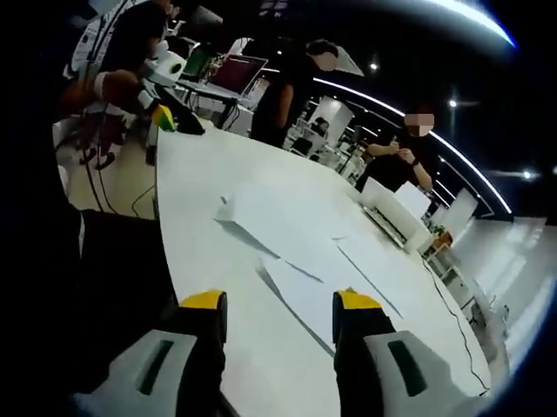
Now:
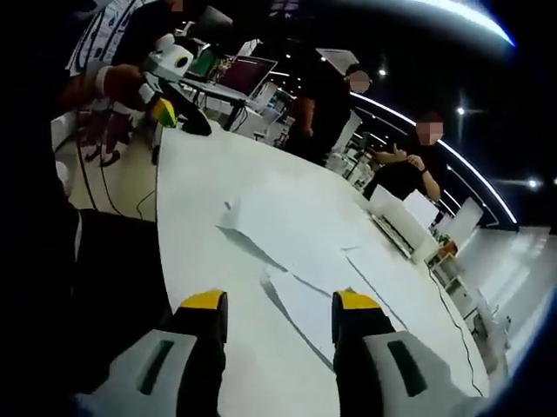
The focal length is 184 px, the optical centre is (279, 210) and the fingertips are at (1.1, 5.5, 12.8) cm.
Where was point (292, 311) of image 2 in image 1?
[288, 298]
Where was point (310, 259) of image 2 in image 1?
[302, 248]
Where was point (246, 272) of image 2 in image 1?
[242, 259]
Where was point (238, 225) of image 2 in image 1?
[234, 217]
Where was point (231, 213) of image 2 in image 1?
[227, 207]
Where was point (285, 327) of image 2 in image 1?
[282, 311]
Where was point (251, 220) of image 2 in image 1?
[246, 213]
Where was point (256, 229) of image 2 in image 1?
[251, 221]
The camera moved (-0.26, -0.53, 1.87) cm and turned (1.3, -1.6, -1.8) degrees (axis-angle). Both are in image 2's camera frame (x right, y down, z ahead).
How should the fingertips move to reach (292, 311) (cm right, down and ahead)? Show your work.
Same point in image 1: (288, 298)
Lens distortion: too large to triangulate
Depth by eye: about 19.2 cm
Right of the camera: about 1.6 cm
Down from the camera: about 11.8 cm
Offset = (right, down, depth) - fingertips = (1.6, 11.8, 19.2) - (1.1, 5.5, 12.8) = (0.5, 6.3, 6.4) cm
Between the fingers? no
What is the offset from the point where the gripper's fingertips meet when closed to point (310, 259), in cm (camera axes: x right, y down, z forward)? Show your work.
Same point in image 1: (302, 248)
Lens distortion: small
Without the rotation = (302, 248) rotated by (-1.3, 1.6, 1.8) degrees = (306, 253)
Disparity in y = 253 - 259 = -6 px, too small to triangulate
Depth by eye: about 29.4 cm
Right of the camera: about 5.2 cm
Down from the camera: about 8.0 cm
Offset = (right, down, depth) - fingertips = (5.2, 8.0, 29.4) - (1.1, 5.5, 12.8) = (4.1, 2.5, 16.6) cm
Between the fingers? no
